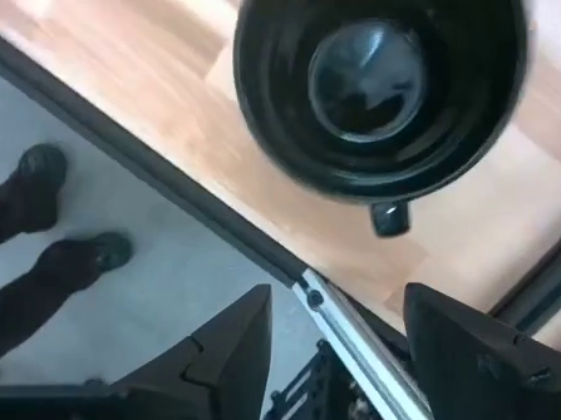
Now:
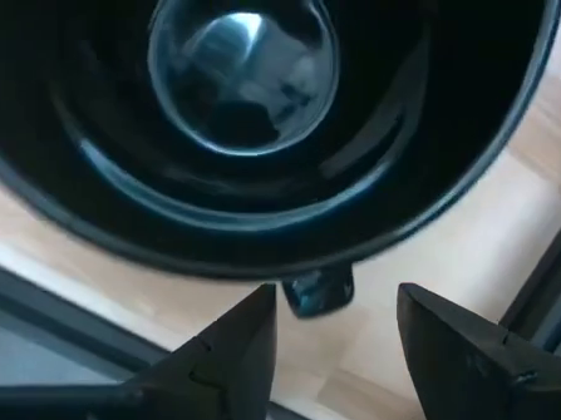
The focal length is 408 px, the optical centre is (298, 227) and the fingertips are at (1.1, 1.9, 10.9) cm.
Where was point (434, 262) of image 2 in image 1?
[480, 224]
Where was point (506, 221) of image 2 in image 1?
[538, 203]
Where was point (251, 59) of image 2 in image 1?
[370, 62]
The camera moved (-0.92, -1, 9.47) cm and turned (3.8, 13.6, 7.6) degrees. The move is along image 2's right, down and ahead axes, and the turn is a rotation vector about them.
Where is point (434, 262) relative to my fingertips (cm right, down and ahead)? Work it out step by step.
Same point in image 1: (480, 224)
Lens distortion: small
Without the rotation = (480, 224) rotated by (-3.8, -13.6, -7.6) degrees = (373, 234)
Parallax in x = 373 - 434 = -61 px
Pixels from centre = 373 - 298 = 75 px
Depth = (focal length * move right - pixels from centre * move ahead) / parallax = (408 * (-0.92) - 75 * 9.47) / (-61) = (-375.36 - 710.25) / (-61) = -1085.61 / (-61) = 17.8 cm
Right of the camera = (x - centre x) * depth / focal length = (434 - 298) * 17.8 / 408 = 5.9 cm
Down from the camera = (y - centre y) * depth / focal length = (262 - 227) * 17.8 / 408 = 1.5 cm
Offset = (right, down, depth) - fingertips = (5.9, 1.5, 17.8) - (1.1, 1.9, 10.9) = (4.8, -0.4, 6.9) cm
Between the fingers? no
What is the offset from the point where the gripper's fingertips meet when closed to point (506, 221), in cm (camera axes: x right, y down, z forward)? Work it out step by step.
Same point in image 1: (538, 203)
Lens distortion: small
Without the rotation = (538, 203) rotated by (-3.8, -13.6, -7.6) degrees = (418, 209)
Parallax in x = 418 - 506 = -88 px
Pixels from centre = 418 - 298 = 120 px
Depth = (focal length * move right - pixels from centre * move ahead) / parallax = (408 * (-0.92) - 120 * 9.47) / (-88) = (-375.36 - 1136.4) / (-88) = -1511.76 / (-88) = 17.2 cm
Right of the camera = (x - centre x) * depth / focal length = (506 - 298) * 17.2 / 408 = 8.8 cm
Down from the camera = (y - centre y) * depth / focal length = (221 - 227) * 17.2 / 408 = -0.3 cm
Offset = (right, down, depth) - fingertips = (8.8, -0.3, 17.2) - (1.1, 1.9, 10.9) = (7.7, -2.2, 6.3) cm
Between the fingers? no
